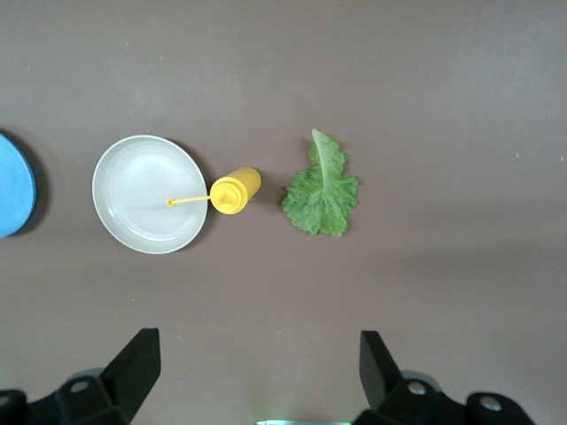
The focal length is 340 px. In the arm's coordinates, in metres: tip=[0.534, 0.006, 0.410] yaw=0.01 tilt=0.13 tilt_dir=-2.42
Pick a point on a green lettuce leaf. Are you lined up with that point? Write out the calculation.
Green lettuce leaf: at (320, 199)
Where the gripper would land: (301, 201)
Offset right in the image ~ 0.029 m
Offset up in the image ~ 0.004 m
Image right, in the arm's axes = (cos(yaw), sin(yaw)) = (cos(0.01), sin(0.01)) = (1.000, 0.010)
Image up, in the arm's axes = (-sin(yaw), cos(yaw)) = (-0.010, 1.000)
Move = offset right * image right + offset up * image up = 0.029 * (1.000, 0.010) + 0.004 * (-0.010, 1.000) = (0.029, 0.004) m
Goal = tip + move = (0.534, 0.006) + (0.029, 0.004) = (0.563, 0.010) m
Distance to move = sqrt(0.029**2 + 0.004**2) = 0.029 m
Lined up (within 0.02 m)? 0.029 >= 0.02, so no
